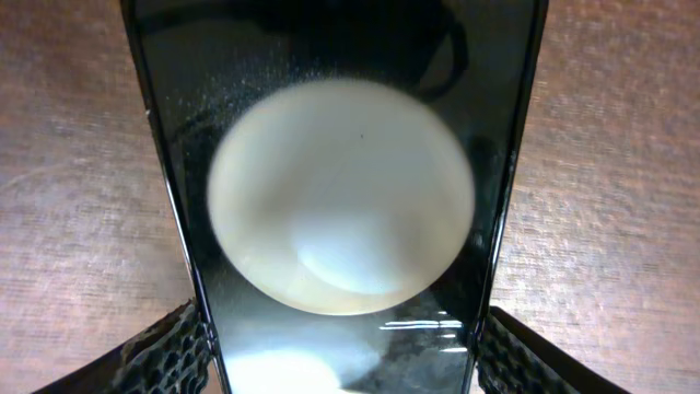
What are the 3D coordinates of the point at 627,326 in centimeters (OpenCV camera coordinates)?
(8.1, 3.8, 10.3)

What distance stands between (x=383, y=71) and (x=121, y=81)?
5.4cm

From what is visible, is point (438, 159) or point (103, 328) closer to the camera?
point (438, 159)

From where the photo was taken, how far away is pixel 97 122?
76mm

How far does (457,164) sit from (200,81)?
0.169ft

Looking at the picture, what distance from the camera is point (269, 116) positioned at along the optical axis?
6.6 cm

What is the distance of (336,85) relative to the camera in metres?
0.064

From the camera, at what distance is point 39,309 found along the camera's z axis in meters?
0.098

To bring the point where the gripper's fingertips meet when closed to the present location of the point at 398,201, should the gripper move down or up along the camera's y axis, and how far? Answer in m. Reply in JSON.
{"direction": "up", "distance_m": 0.033}

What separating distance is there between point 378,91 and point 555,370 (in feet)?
0.196

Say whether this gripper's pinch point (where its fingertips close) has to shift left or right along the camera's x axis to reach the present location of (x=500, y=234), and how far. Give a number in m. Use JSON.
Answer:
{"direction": "right", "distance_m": 0.036}

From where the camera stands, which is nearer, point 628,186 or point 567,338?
point 628,186

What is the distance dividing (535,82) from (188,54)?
68 millimetres

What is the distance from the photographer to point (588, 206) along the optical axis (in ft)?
0.281

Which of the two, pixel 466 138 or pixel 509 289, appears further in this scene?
pixel 509 289

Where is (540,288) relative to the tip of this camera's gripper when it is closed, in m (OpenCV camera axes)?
(0.053, -0.009, 0.001)

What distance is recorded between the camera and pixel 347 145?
68 millimetres

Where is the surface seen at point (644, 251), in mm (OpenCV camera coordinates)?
(76, 14, 91)

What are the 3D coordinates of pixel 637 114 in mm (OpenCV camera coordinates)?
(62, -18, 76)

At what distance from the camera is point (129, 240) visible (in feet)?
0.291

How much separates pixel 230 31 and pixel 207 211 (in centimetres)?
3.5

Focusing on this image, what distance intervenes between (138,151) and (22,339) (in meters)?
0.075

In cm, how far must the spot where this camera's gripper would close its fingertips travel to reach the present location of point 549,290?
5.6

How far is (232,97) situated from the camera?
65mm

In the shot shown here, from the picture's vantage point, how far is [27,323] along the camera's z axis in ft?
0.329
